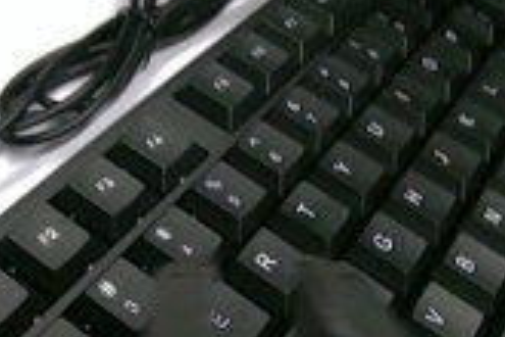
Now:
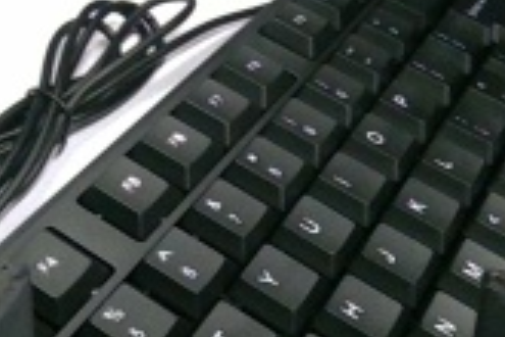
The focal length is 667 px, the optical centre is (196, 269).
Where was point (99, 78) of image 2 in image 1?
[177, 6]
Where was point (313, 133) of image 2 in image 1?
[376, 56]
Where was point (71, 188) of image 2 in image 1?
[168, 86]
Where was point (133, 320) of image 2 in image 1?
[229, 190]
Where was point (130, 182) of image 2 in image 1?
[220, 82]
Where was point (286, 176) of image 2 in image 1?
[353, 88]
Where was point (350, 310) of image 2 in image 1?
[412, 197]
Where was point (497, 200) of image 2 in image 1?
out of view
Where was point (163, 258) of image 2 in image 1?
[253, 144]
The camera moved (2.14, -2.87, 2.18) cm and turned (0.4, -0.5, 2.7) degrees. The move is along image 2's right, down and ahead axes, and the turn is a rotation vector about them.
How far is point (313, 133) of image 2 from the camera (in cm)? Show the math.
In image 1: (376, 56)
Lens distortion: small
Corrected for the turn = (376, 56) rotated by (-0.4, 0.5, -2.7) degrees = (372, 52)
Shift in y = 52 - 133 = -81 px
Pixels from centre = 52 - 269 = -217 px
Depth = (focal length * move down - pixels from centre * move ahead) / shift = (667 * (-2.87) - (-217) * 2.18) / (-81) = (-1914.29 - (-473.06)) / (-81) = -1441.23 / (-81) = 17.8 cm
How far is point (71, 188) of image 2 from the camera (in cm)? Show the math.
In image 1: (168, 86)
Lens distortion: small
Corrected for the turn = (168, 86) rotated by (-0.4, 0.5, -2.7) degrees = (165, 92)
Shift in y = 92 - 188 = -96 px
Pixels from centre = 92 - 269 = -177 px
Depth = (focal length * move down - pixels from centre * move ahead) / shift = (667 * (-2.87) - (-177) * 2.18) / (-96) = (-1914.29 - (-385.86)) / (-96) = -1528.43 / (-96) = 15.9 cm
